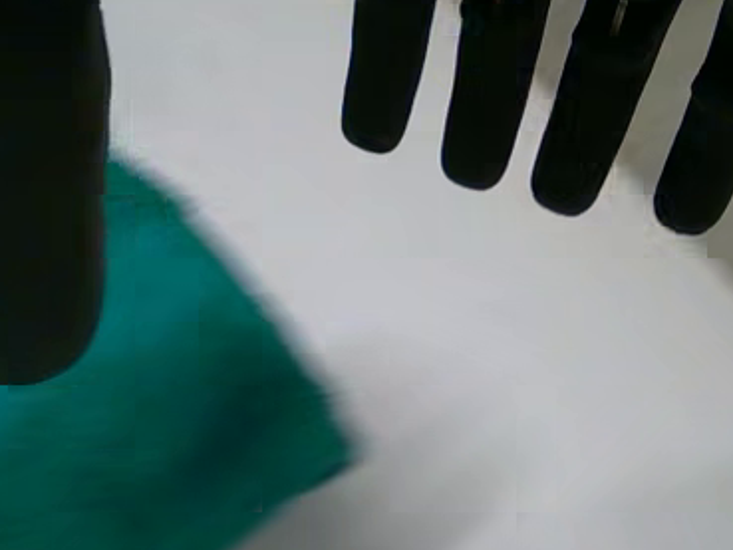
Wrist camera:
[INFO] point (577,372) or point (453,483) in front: point (453,483)
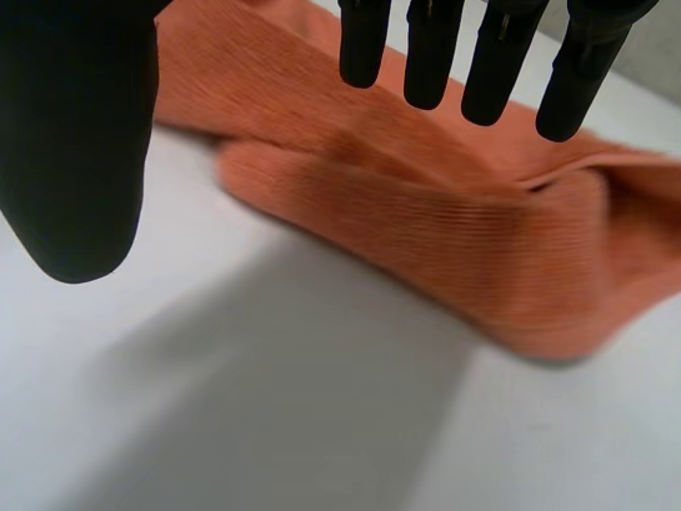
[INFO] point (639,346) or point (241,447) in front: point (241,447)
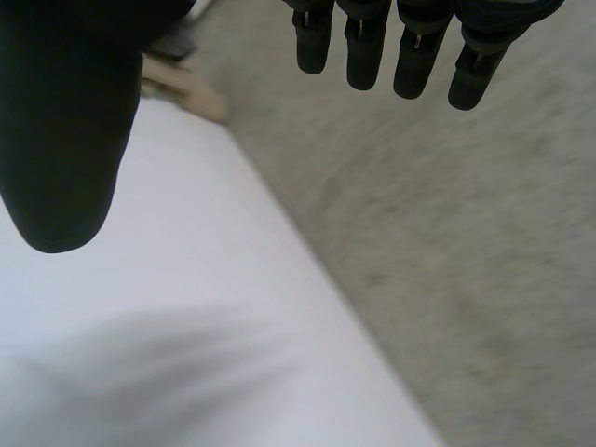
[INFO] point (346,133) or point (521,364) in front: point (521,364)
